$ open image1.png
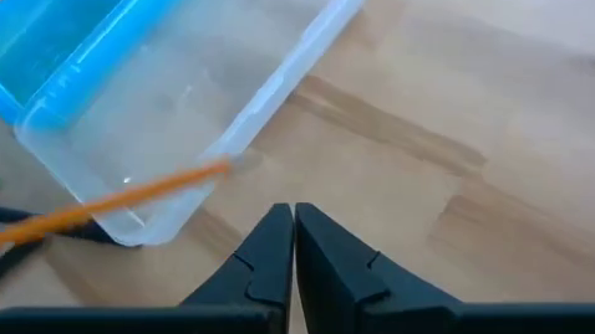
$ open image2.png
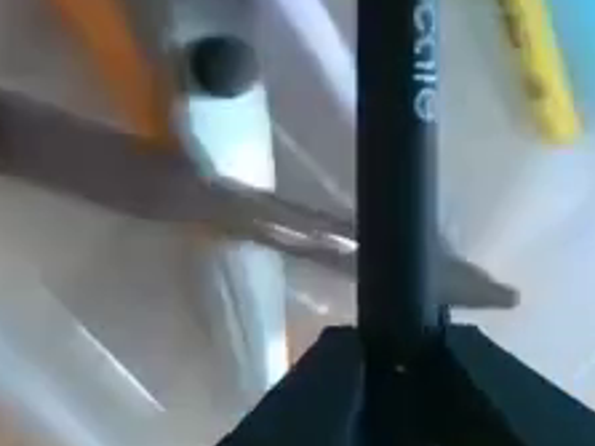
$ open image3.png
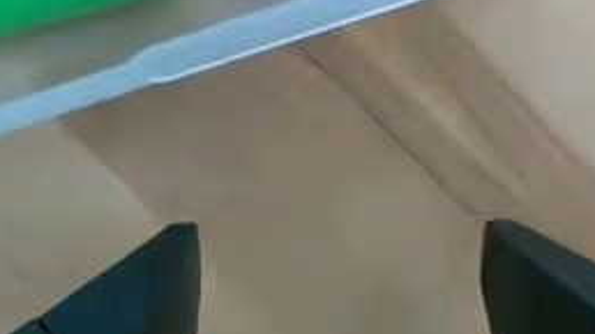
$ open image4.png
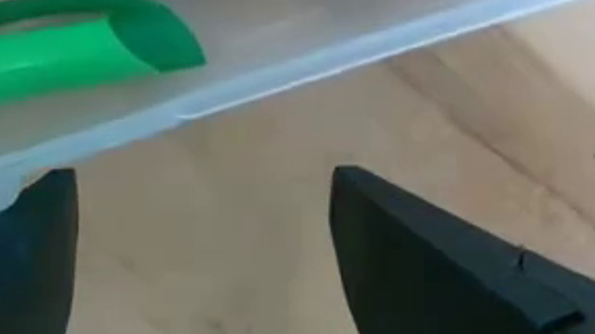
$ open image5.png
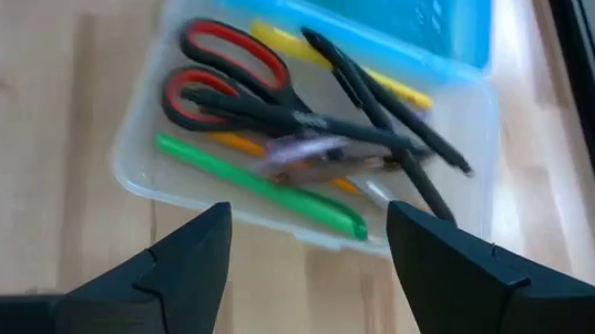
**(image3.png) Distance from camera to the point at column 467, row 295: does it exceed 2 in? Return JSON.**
{"result": true}

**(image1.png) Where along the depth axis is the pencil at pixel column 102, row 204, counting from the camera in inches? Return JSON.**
{"result_in": 6.7}

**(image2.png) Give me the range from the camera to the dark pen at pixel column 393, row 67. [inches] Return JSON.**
{"result_in": 3.7}

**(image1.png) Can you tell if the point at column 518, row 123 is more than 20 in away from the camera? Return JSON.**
{"result": false}

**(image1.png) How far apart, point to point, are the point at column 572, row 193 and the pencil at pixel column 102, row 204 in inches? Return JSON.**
{"result_in": 8.2}

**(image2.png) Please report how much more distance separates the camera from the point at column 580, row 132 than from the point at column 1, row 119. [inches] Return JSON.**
{"result_in": 2.9}

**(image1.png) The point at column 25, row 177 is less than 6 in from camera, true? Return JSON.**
{"result": false}

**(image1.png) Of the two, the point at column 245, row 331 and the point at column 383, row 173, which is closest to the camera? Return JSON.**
{"result": "point at column 245, row 331"}

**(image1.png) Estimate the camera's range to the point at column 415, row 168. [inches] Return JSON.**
{"result_in": 8.4}

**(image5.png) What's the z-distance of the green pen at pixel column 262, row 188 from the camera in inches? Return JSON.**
{"result_in": 8.2}

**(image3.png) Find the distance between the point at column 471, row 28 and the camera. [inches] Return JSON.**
{"result_in": 4.9}

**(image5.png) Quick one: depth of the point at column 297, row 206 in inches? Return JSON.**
{"result_in": 8.4}

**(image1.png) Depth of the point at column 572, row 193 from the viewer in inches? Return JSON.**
{"result_in": 7.6}

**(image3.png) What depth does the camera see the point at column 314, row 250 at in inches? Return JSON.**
{"result_in": 4.9}

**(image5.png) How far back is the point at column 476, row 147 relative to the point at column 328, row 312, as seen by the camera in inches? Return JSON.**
{"result_in": 2.6}

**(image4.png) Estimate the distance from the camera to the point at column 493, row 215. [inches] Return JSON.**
{"result_in": 5.1}

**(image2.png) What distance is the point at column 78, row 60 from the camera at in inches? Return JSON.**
{"result_in": 5.6}

